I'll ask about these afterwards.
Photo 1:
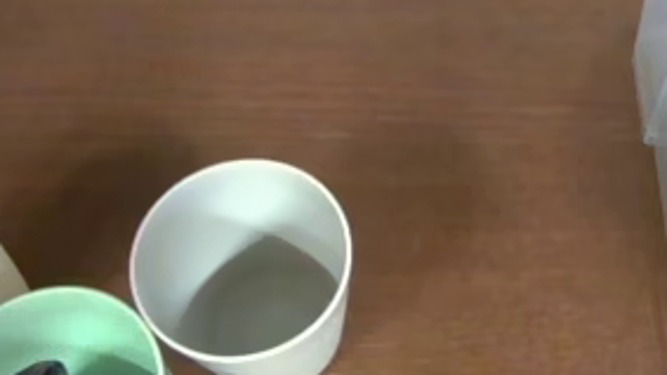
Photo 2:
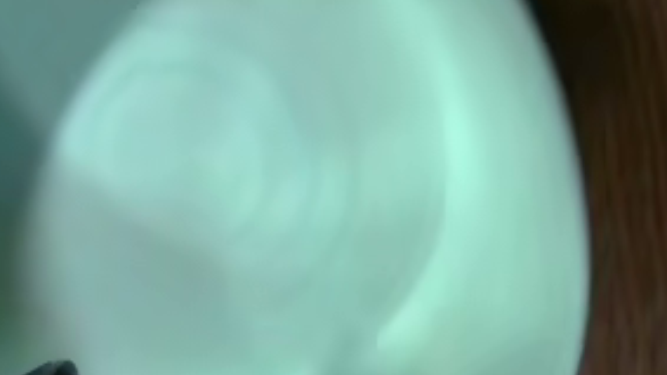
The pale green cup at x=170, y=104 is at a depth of 5.2 inches.
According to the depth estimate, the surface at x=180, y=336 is 5.6 inches from the camera.
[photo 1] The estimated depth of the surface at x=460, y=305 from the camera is 13.9 inches.
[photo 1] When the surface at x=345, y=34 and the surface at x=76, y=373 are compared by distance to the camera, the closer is the surface at x=76, y=373.
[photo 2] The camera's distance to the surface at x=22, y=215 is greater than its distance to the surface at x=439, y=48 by 1.1 inches.
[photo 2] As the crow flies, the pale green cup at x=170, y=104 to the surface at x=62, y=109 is 0.7 inches.
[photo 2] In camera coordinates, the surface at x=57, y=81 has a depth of 5.3 inches.
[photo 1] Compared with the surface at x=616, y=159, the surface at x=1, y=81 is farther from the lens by 2.5 inches.
